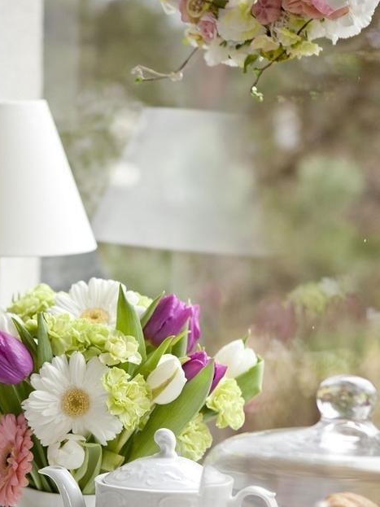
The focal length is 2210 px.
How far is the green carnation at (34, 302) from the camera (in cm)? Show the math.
Edges: (11, 315), (53, 290)
Real size: about 5.4 cm
Size in the image = sqrt((53 - 11)^2 + (315 - 290)^2) = 49 px
Distance from the camera = focal length * real size / size in the image = 2210 * 5.4 / 49 = 243.6 cm
